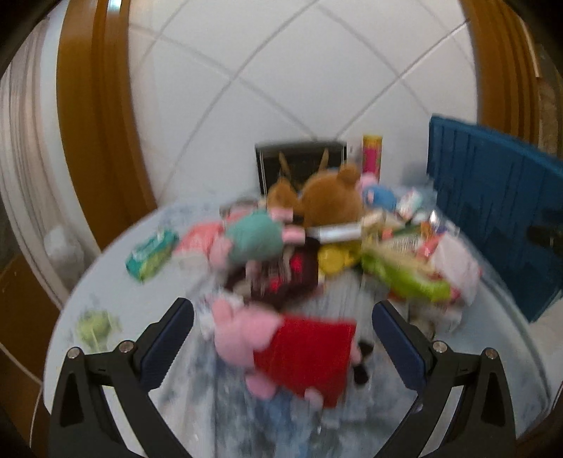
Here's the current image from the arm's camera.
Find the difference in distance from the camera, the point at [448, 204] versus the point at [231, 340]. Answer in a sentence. Relative to the point at [231, 340], the point at [448, 204] is further back by 0.251 m.
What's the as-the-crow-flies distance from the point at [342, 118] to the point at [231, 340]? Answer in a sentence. From the point at [342, 118] to the point at [231, 340] it is 0.758 m.
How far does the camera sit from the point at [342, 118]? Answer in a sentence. From where the picture was taken, the point at [342, 118] is about 0.671 m away.
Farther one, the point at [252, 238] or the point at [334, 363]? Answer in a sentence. Comparing the point at [334, 363] and the point at [252, 238], the more distant object is the point at [252, 238].
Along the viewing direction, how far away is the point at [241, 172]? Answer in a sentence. The depth at the point at [241, 172] is 0.804 m.
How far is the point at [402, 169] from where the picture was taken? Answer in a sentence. The camera is separated from the point at [402, 169] by 0.750 m.
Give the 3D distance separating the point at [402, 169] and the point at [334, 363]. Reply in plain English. Straight-line distance, the point at [402, 169] to the point at [334, 363]: 0.829 m.
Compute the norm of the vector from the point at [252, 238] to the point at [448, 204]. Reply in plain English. Straight-line distance, the point at [252, 238] to the point at [448, 204]: 0.568 m.
